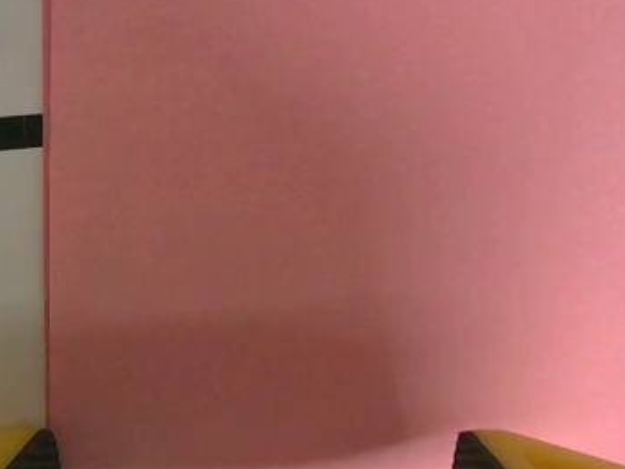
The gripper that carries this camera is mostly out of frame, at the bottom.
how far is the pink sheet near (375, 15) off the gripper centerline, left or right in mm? 16 to the right
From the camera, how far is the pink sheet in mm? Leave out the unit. 95
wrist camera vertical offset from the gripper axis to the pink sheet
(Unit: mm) 53 up
